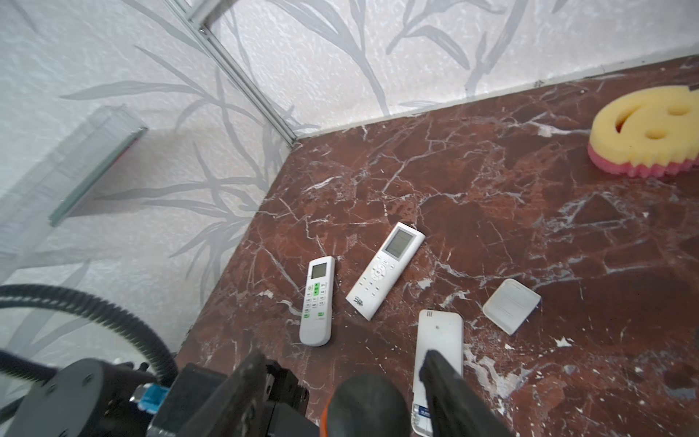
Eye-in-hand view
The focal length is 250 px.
required jaw opening for the white remote control at <391, 258> (metres): 0.051
lens-to-white remote control at <391, 258> distance (metres): 0.400
the white remote control at <391, 258> span (metres): 0.153
